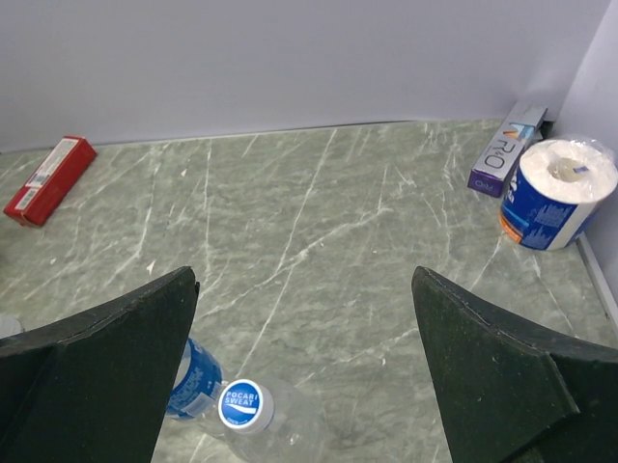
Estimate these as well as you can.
in this photo, which way does the cap near [245, 402] have to slide to end up at the toilet roll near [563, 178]: right or left?
Right.
Please indicate whether the robot's gripper is to the left or right of the bottle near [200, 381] in the image.
Right.
The toilet roll is fixed in place. Closer to the camera or farther from it: which way does the cap near [245, 402] have to go to reach it?
Farther.
gripper goes 0.4 inches forward, fingertips past the bottle? (yes/no)
No.
